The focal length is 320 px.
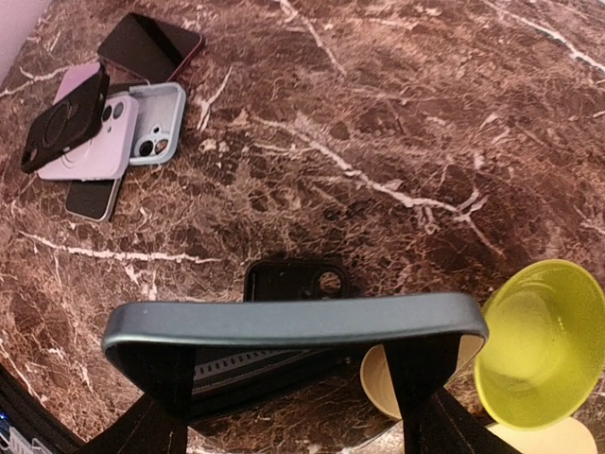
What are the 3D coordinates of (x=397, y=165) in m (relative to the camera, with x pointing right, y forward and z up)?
(0.079, 0.236, 0.047)

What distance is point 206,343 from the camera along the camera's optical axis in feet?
0.152

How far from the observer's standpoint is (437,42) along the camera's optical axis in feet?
0.811

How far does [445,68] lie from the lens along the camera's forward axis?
24.2 centimetres

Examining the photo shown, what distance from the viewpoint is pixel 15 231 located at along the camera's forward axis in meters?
0.298

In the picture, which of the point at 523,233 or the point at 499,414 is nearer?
the point at 499,414

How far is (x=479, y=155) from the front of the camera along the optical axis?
226mm

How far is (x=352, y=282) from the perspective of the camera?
0.227m

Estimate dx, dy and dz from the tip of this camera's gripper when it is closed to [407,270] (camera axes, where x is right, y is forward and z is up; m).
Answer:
(0.082, 0.129, 0.022)

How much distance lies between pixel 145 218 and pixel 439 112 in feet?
0.871

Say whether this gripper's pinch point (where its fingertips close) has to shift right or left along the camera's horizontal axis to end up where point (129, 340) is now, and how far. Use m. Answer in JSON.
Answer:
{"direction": "left", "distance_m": 0.028}

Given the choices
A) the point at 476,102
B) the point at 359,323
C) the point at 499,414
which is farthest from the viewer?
the point at 476,102

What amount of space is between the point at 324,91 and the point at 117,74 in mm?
240

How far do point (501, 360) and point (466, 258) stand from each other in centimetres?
8.3

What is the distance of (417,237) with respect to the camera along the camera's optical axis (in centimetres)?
22.5

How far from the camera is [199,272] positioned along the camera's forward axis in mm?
248

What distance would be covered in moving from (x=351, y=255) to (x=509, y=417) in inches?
6.36

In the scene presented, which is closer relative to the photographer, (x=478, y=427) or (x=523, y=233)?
(x=478, y=427)

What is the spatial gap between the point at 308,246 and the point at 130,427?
18.7 cm

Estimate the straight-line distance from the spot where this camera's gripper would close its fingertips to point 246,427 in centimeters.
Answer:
16.9

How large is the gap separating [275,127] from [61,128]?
0.705ft

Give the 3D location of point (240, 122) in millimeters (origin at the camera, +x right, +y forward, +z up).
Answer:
(-45, 264, 89)

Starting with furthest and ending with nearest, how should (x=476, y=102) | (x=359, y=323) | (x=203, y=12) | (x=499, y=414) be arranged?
1. (x=203, y=12)
2. (x=476, y=102)
3. (x=499, y=414)
4. (x=359, y=323)

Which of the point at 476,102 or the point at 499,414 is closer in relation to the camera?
the point at 499,414

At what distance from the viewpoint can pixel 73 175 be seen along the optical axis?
0.261 meters

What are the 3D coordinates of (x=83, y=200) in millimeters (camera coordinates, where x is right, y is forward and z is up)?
(-206, 271, 27)

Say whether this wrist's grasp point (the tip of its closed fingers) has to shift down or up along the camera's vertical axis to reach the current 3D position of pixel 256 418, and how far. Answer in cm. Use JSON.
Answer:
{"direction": "down", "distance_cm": 9.4}
